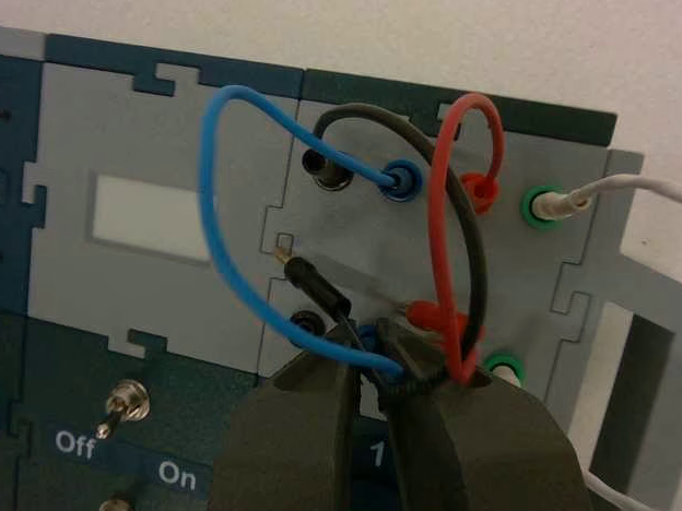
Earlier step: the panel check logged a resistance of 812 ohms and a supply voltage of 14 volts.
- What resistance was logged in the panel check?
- 812 ohms.
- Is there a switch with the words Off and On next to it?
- Yes, at the lower left.
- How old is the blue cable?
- Can't tell from the photo.
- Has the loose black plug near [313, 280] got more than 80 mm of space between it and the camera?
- yes
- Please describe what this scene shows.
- A dark gripper is in front of a grey and dark teal panel with coloured sockets and toggle switches. Blue, black and red cables loop around near the gripper's jaws, and a white cable is plugged into a green-ringed socket on the right. A pale wall or surface is visible behind the panel.
